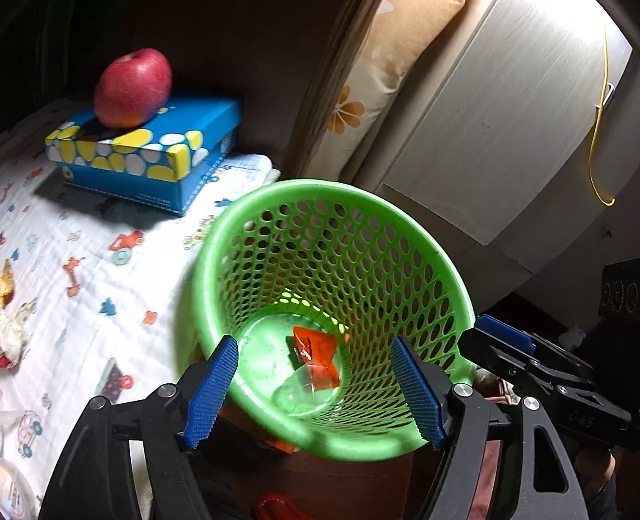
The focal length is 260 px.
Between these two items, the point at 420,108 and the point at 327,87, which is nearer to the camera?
the point at 327,87

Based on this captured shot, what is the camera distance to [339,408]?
1.085ft

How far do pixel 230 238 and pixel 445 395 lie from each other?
188 mm

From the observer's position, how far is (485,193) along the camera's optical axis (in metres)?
0.531

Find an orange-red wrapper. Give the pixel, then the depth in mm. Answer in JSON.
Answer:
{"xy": [317, 357], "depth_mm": 380}

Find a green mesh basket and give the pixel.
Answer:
(436,276)

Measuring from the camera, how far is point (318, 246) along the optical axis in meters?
0.344

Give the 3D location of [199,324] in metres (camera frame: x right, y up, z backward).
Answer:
(-0.074, -0.039, -0.144)

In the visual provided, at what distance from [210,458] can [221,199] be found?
67.5 centimetres

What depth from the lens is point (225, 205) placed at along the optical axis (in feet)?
0.890

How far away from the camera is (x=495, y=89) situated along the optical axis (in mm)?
352

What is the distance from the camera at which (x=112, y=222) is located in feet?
0.709

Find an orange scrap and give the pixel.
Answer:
(2,283)

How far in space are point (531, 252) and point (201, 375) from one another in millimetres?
909

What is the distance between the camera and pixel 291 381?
0.362 m

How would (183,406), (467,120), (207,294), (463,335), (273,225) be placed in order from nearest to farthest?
1. (183,406)
2. (463,335)
3. (207,294)
4. (273,225)
5. (467,120)

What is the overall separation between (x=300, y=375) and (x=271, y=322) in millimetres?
102

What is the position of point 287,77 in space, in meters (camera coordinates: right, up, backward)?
(-0.037, 0.226, -0.262)

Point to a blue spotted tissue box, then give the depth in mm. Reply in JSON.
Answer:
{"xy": [152, 154], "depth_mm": 180}

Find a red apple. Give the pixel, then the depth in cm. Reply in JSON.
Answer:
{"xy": [133, 88], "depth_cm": 15.2}

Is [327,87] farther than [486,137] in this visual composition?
No

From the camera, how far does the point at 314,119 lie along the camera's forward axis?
333 millimetres

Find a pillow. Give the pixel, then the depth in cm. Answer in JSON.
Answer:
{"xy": [381, 69], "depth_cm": 45.8}
